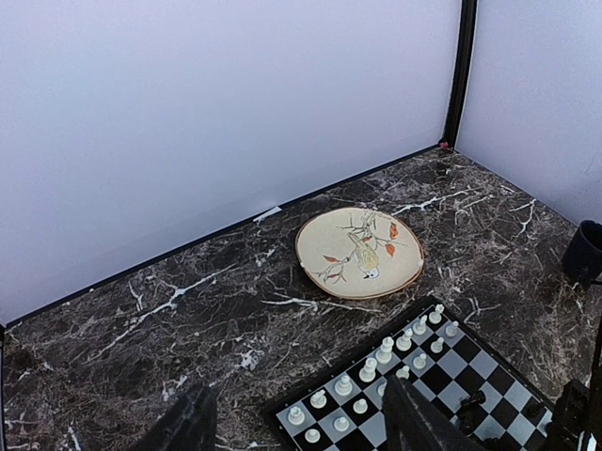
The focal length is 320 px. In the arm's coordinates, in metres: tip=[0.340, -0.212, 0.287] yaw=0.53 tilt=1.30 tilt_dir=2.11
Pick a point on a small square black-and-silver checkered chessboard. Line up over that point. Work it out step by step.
Small square black-and-silver checkered chessboard: at (467, 366)
Spot straight below the gripper: below the picture
Error right in the picture ~ 0.202 m
Error up in the picture ~ 0.113 m
Picture right, in the arm's axes = (cos(yaw), sin(yaw)) = (cos(0.53), sin(0.53)) = (0.863, 0.506)
Picture up, in the arm's axes = (-sin(yaw), cos(yaw)) = (-0.506, 0.863)
Move = error right * picture right + error up * picture up = 0.202 * (0.863, 0.506) + 0.113 * (-0.506, 0.863) = (0.117, 0.200) m
Goal = tip + move = (0.340, -0.212) + (0.117, 0.200) = (0.457, -0.012) m
Distance to move = sqrt(0.117**2 + 0.200**2) = 0.232 m
Lined up before the move (within 0.02 m)? 0.232 >= 0.02, so no
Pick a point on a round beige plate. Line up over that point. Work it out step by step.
Round beige plate: at (360, 254)
Spot straight below the gripper: below the picture
Error right in the picture ~ 0.093 m
Error up in the picture ~ 0.325 m
Picture right, in the arm's axes = (cos(yaw), sin(yaw)) = (cos(0.53), sin(0.53)) = (0.863, 0.506)
Picture up, in the arm's axes = (-sin(yaw), cos(yaw)) = (-0.506, 0.863)
Move = error right * picture right + error up * picture up = 0.093 * (0.863, 0.506) + 0.325 * (-0.506, 0.863) = (-0.084, 0.328) m
Goal = tip + move = (0.340, -0.212) + (-0.084, 0.328) = (0.256, 0.116) m
Distance to move = sqrt((-0.084)**2 + 0.328**2) = 0.339 m
Lined up before the move (within 0.02 m)? 0.339 >= 0.02, so no
